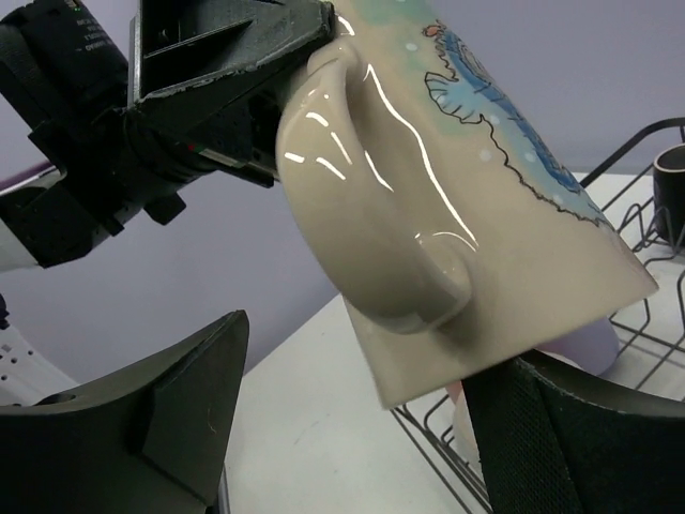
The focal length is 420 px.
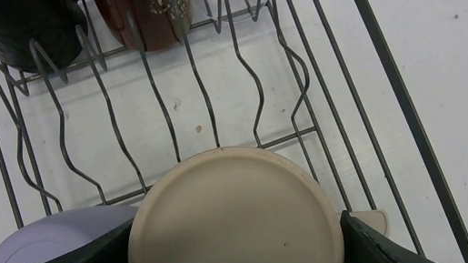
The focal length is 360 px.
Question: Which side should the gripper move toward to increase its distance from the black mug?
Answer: right

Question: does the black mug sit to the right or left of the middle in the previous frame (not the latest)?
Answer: right

